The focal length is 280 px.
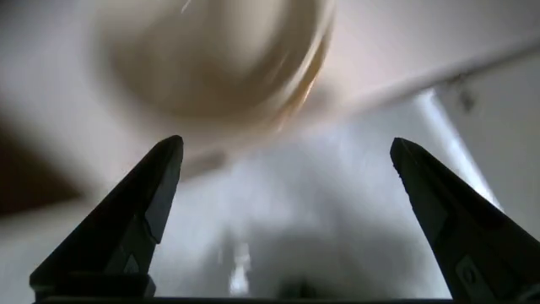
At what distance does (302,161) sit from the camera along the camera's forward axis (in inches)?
25.77

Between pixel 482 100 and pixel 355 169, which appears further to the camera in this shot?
pixel 355 169

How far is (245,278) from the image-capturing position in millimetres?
721

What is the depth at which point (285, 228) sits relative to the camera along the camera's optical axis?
2.226 feet

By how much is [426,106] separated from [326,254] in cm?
39.7

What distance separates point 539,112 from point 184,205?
0.715 m

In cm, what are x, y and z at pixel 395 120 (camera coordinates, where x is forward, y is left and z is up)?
(58.8, -27.0, 6.7)

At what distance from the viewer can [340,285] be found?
0.653 metres

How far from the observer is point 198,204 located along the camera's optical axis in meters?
0.738

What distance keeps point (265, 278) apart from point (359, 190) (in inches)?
12.92

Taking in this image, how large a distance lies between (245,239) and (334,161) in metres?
0.302

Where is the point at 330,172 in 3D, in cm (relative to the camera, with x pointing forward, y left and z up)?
(63.8, -14.2, -4.9)

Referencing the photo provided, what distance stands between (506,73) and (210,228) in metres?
0.674

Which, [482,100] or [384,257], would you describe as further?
[384,257]

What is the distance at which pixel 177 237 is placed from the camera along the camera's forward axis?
0.771 m

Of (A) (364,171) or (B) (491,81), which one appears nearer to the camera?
(B) (491,81)

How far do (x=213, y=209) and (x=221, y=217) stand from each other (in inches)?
1.19

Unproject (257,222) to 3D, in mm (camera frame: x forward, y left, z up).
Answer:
(698, 28, -179)

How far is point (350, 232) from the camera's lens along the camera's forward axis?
2.087 ft

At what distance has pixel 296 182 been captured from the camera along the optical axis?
2.174 feet

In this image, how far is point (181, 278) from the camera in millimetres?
784
